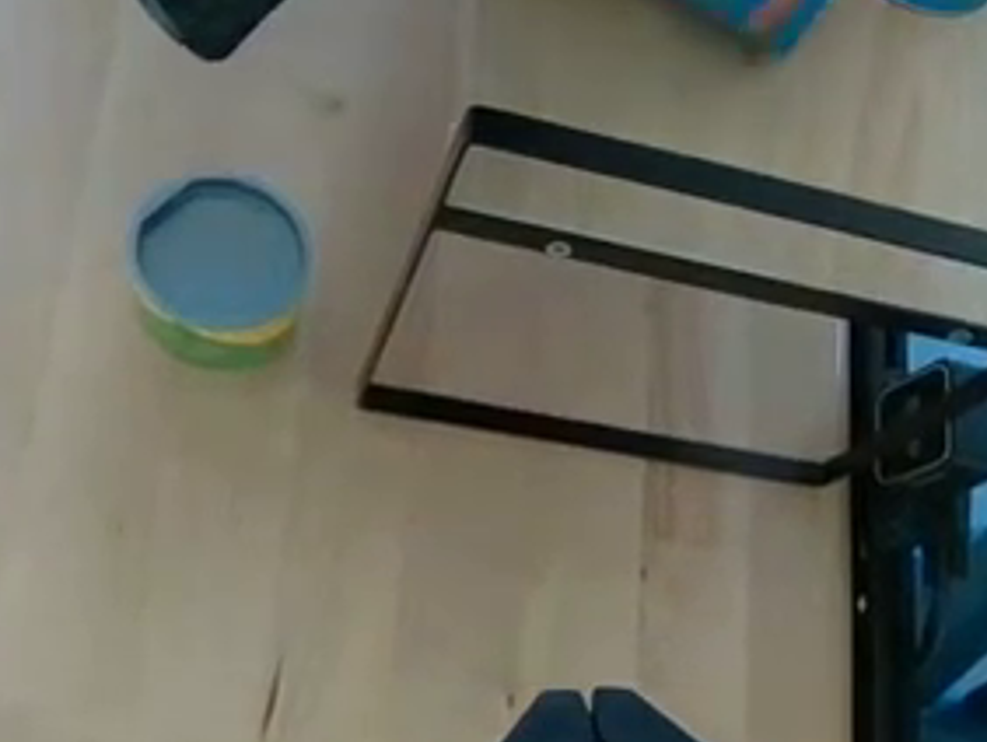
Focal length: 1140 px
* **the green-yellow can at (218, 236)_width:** 2.5 inches
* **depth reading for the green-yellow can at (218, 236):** 16.4 inches
